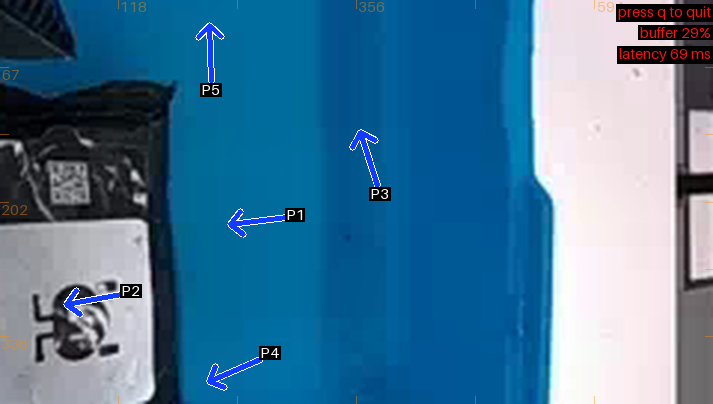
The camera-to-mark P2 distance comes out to 19.9 centimeters.
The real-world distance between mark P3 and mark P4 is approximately 12.7 centimeters.
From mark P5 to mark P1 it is 8.0 centimeters.
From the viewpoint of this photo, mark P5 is 26.0 centimeters away.
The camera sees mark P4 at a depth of 25.5 centimeters.
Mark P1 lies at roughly 26.2 centimeters from the camera.
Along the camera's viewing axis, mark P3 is 29.3 centimeters out.
